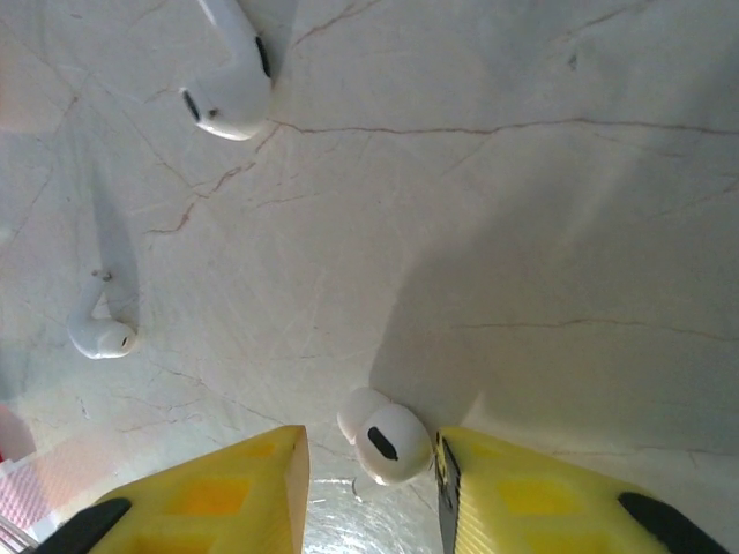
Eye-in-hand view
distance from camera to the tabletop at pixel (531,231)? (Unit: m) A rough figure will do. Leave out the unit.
0.07
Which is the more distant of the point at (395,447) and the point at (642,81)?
point at (395,447)
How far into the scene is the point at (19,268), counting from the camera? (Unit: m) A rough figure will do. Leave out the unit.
0.21
